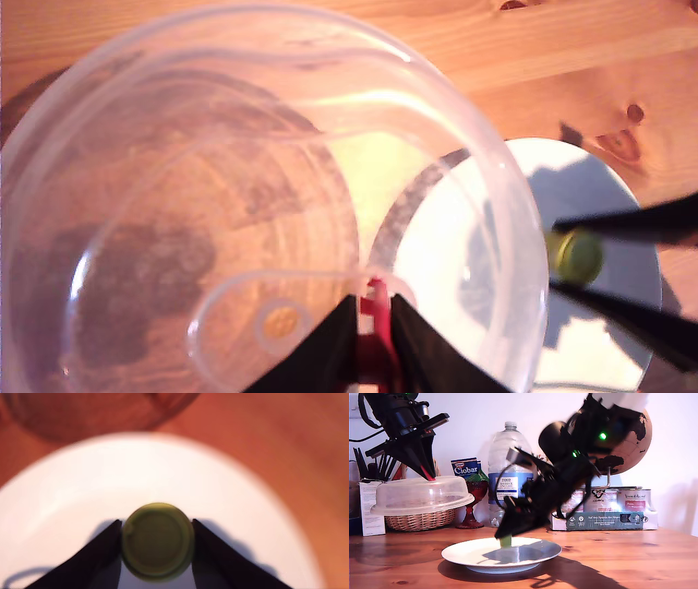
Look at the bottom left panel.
Q1. Judging by the image, how wide do you think the capsule at pixel x=158, y=541 is?
1. 28 mm
2. 15 mm
3. 8 mm
A1. 1

Q2. Could you estimate how far the capsule at pixel x=158, y=541 is from the camera?
1. 117 mm
2. 60 mm
A2. 1

Q3. Find the real distance, not the image one, between the capsule at pixel x=158, y=541 and the plate at pixel x=66, y=503.
1. 388 mm
2. 190 mm
3. 93 mm
A3. 3

